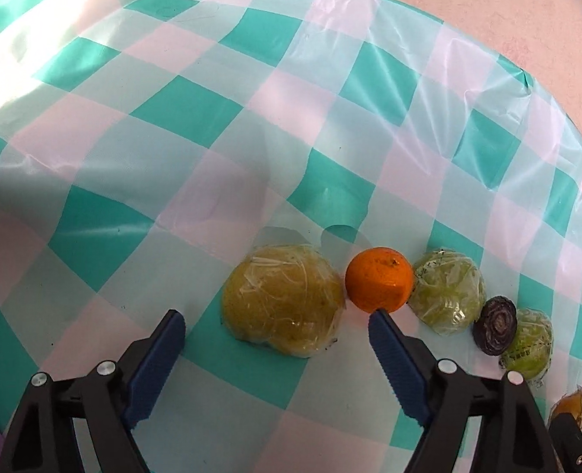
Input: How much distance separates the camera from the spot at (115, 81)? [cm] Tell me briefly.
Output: 12.9 centimetres.
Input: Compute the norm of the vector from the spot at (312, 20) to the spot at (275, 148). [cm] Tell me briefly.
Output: About 13.3 centimetres, straight-line.
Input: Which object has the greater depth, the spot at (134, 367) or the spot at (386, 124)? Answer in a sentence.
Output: That would be the spot at (386, 124).
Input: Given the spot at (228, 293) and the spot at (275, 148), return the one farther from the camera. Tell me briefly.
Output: The spot at (275, 148).
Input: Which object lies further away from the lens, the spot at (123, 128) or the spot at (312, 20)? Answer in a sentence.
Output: The more distant is the spot at (312, 20).
